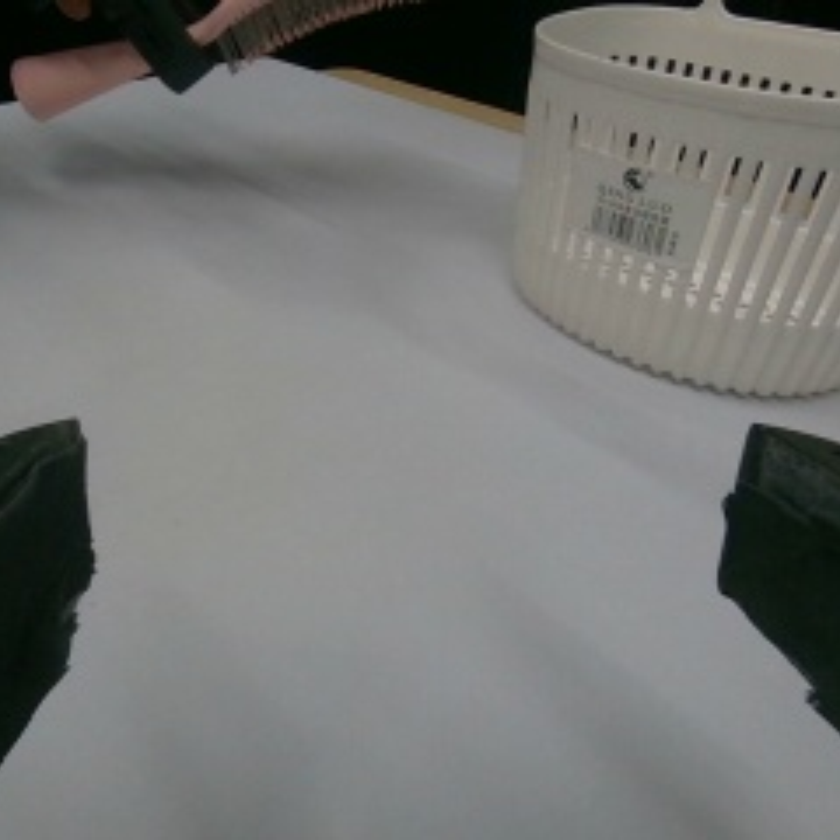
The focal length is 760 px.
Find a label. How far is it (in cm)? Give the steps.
Position in the image: (645, 208)
Edge pixels: (571, 186), (704, 230)
Size in the image = sqrt((704 - 571)^2 + (230 - 186)^2) = 140 px
Actual size ≈ 4.7 cm
Distance from the camera = focal length * actual size / size in the image = 760 * 4.7 / 140 = 25.5 cm
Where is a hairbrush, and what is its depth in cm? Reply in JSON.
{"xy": [183, 40], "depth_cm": 34.7}
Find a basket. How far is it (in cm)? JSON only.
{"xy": [764, 166], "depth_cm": 21.8}
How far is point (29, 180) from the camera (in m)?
0.431
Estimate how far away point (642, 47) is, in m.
0.324
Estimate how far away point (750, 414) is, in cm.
25.9
